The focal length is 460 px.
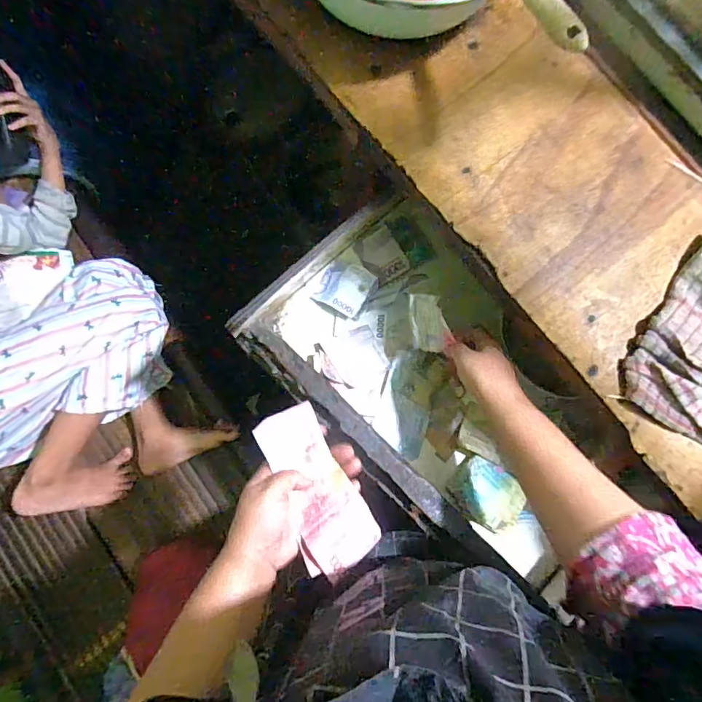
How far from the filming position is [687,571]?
31.0cm

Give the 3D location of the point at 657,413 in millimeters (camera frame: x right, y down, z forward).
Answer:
(273, 56, 414)

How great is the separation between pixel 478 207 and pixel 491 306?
16.9 cm

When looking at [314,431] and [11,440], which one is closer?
[314,431]

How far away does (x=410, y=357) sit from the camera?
0.568 metres

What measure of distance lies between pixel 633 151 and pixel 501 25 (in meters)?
0.185

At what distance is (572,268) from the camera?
443 mm

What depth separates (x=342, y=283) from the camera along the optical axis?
571mm

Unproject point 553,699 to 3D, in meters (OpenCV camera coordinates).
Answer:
(0.094, 0.163, 0.217)

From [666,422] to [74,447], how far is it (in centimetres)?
87.0

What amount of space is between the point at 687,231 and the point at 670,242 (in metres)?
0.022

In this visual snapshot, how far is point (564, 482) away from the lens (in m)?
0.382

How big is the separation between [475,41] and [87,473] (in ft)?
2.881

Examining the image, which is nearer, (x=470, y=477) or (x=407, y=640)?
(x=407, y=640)

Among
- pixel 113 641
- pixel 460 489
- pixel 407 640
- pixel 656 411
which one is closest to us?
pixel 407 640

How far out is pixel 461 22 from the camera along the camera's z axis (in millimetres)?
467

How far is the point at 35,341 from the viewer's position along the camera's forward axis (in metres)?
0.719

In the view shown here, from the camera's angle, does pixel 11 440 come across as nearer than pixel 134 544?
Yes

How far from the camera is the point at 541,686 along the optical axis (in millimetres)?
224

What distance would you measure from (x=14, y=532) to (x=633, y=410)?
3.408 ft

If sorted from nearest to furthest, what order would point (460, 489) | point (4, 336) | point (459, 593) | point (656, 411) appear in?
point (459, 593) < point (656, 411) < point (460, 489) < point (4, 336)

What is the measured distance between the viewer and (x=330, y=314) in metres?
0.574

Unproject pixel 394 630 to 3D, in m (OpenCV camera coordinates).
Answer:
(0.023, 0.147, 0.244)
